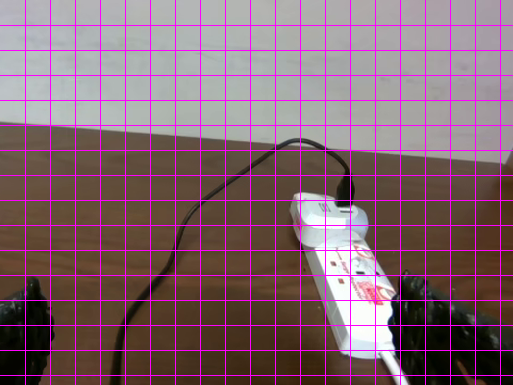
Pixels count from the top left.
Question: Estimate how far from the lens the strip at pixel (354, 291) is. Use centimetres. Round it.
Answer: Around 30 centimetres.

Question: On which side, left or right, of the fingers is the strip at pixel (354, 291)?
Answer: Right.

